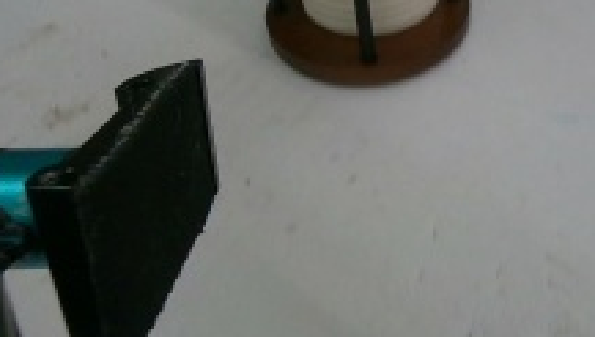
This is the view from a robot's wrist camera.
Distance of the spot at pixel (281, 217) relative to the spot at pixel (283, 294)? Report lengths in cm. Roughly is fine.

About 3 cm, straight-line.

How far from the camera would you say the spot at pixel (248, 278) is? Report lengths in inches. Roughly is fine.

It's 9 in away.

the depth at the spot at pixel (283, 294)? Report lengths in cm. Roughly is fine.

Around 22 cm.

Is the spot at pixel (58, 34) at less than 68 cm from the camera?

yes

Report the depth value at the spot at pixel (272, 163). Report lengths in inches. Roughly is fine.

It's roughly 10 in from the lens.

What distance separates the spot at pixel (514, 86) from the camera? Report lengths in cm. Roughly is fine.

26 cm or so.

